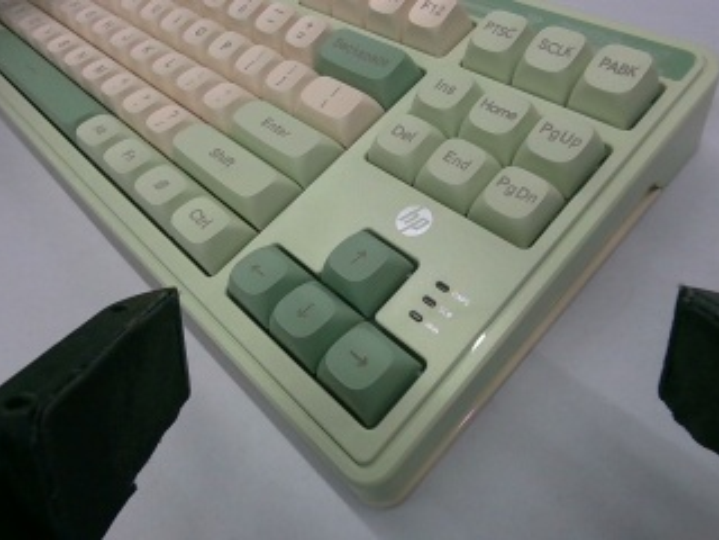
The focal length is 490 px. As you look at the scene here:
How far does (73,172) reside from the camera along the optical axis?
18.1 cm

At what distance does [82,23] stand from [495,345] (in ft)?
0.775

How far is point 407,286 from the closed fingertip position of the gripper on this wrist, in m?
0.009

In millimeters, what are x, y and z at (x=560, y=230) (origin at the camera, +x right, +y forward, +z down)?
(50, 118, -10)

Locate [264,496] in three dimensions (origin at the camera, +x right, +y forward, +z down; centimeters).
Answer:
(-2.4, 12.4, 5.7)

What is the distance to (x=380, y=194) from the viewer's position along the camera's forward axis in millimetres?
138

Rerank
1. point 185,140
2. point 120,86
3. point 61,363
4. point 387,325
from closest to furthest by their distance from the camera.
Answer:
point 61,363, point 387,325, point 185,140, point 120,86

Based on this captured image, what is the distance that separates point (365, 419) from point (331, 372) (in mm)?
13

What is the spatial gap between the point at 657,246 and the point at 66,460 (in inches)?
5.84

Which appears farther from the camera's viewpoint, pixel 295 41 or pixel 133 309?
pixel 295 41

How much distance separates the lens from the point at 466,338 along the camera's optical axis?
0.365ft

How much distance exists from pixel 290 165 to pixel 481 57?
67 mm

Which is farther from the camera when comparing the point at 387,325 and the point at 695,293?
the point at 387,325

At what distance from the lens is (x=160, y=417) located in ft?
0.271

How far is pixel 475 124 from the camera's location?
0.436ft

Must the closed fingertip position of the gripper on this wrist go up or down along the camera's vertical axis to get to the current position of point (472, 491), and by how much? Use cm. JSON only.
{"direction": "down", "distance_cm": 4.6}

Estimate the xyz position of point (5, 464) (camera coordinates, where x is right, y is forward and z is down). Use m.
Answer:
(-0.042, 0.059, 0.023)

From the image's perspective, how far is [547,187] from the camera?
119 mm

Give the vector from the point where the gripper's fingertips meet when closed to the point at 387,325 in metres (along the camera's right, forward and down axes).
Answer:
(-0.006, 0.005, 0.007)

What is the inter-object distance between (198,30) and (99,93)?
4.6 cm

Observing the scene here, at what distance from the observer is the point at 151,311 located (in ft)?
0.266

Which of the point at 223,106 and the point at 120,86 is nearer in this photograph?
the point at 223,106

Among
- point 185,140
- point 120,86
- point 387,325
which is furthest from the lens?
point 120,86

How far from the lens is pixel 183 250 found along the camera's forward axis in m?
0.147

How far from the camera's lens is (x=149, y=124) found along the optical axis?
0.565ft

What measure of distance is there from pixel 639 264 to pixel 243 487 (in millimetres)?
124

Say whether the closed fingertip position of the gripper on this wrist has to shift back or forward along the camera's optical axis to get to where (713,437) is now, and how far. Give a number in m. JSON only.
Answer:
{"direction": "back", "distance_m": 0.037}
